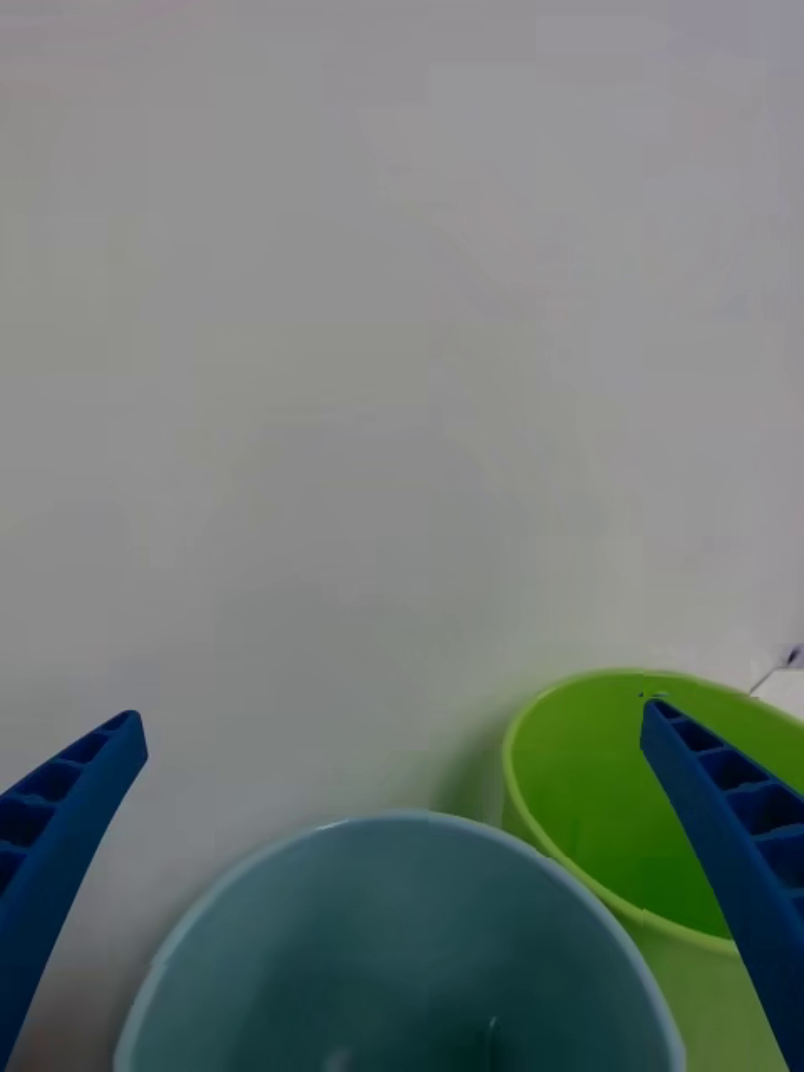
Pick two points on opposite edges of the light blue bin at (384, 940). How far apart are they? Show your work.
Real size ≈ 15.7 cm
Opposite edges: (166, 942), (630, 942)
Size in pixels = 630 - 166 = 464 px
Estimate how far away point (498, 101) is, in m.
0.220
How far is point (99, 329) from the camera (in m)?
0.162
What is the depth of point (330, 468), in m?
0.223
